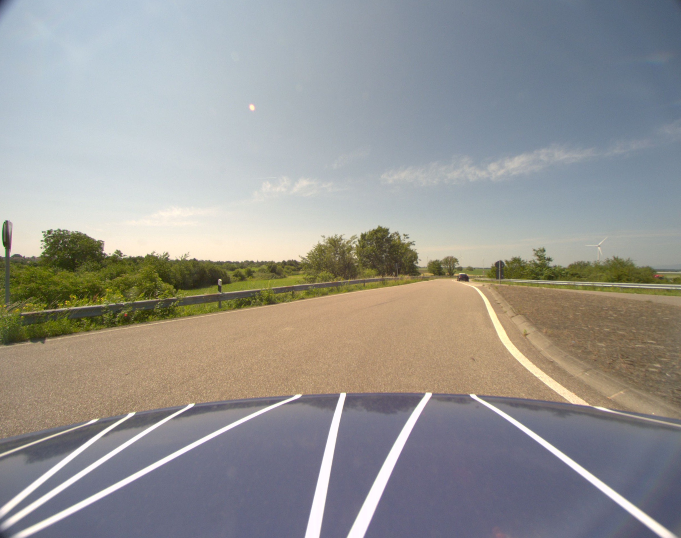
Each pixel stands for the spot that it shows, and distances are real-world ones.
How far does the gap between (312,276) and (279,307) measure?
16.5m

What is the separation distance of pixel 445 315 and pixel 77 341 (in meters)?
9.85

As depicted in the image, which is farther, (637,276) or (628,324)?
(637,276)

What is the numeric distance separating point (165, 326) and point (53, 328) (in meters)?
2.15

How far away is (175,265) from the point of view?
6578 cm

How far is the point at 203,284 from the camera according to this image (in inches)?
2689

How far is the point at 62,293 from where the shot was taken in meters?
9.28

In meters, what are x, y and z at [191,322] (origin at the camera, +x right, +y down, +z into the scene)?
(-4.57, 1.64, 7.84)

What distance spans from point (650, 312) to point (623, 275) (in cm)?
2346

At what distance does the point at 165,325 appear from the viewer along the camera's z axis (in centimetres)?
745

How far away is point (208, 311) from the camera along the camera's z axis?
9.44 meters

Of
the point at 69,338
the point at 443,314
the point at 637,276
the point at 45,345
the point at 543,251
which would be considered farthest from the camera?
the point at 543,251

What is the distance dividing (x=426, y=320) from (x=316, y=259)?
706 inches

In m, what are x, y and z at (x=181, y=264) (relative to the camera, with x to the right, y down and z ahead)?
(-37.72, -1.05, 60.65)

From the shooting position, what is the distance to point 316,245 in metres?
27.7

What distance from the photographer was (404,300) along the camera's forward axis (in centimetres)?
1195

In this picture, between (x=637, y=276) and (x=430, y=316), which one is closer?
(x=430, y=316)

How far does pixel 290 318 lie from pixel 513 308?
7467mm

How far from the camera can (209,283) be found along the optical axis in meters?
71.0

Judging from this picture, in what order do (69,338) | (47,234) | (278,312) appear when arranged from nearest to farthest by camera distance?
(69,338), (278,312), (47,234)

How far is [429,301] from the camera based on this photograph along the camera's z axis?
11.4m

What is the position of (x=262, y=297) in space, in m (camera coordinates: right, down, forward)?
(-3.26, 1.18, 10.68)

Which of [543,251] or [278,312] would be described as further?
[543,251]
